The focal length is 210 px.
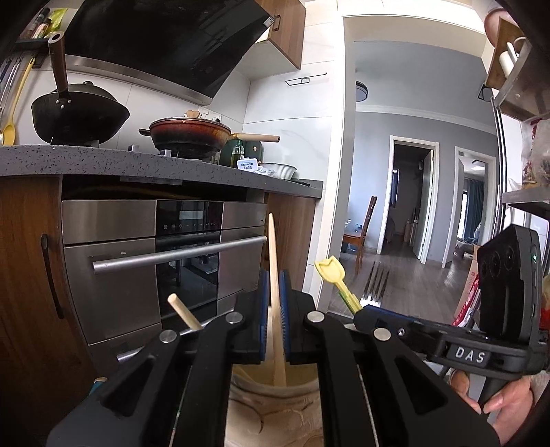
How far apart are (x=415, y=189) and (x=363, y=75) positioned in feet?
9.002

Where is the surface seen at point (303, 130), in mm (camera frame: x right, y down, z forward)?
(172, -530, 1086)

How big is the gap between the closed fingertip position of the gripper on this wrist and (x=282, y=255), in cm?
75.4

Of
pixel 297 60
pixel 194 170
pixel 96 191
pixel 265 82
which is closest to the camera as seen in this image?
pixel 96 191

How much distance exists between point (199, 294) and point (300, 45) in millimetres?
1475

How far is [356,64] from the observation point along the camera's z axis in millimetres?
2160

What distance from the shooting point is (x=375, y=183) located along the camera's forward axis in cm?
324.3

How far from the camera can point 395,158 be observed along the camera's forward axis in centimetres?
382.8

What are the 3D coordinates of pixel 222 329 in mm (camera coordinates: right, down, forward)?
(-19, 39, 71)

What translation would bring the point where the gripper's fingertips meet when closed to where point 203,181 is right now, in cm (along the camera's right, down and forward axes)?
(-15.0, -13.0, 30.9)

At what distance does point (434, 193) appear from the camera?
2770 millimetres

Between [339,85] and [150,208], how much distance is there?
1109mm

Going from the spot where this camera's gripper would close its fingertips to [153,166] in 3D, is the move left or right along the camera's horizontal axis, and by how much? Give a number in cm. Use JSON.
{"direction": "left", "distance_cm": 21.6}

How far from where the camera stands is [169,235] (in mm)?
421

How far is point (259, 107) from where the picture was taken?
1234mm

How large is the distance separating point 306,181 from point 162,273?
33.88 inches

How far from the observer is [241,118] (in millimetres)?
1285

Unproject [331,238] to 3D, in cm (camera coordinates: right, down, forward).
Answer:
(30.1, 6.4, 105.6)

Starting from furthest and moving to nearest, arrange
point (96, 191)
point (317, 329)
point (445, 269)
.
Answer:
point (445, 269) > point (96, 191) > point (317, 329)

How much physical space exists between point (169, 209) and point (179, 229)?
53 millimetres

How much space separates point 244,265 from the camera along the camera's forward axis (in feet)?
2.193

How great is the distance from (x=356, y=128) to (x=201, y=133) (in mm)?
3477

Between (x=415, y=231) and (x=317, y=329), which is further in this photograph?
(x=415, y=231)

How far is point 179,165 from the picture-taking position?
14.90 inches

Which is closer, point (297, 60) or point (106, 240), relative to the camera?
point (106, 240)

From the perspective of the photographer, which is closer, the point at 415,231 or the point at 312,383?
the point at 312,383

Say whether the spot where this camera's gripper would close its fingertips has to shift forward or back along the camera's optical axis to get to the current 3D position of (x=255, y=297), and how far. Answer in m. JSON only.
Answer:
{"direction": "back", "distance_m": 0.036}
